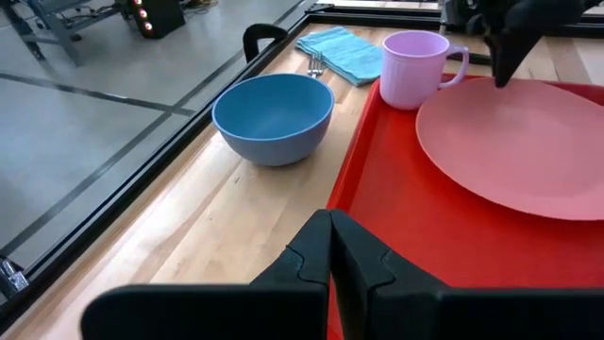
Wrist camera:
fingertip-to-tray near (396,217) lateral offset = 3.5 in to the right
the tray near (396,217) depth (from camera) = 13.0 in
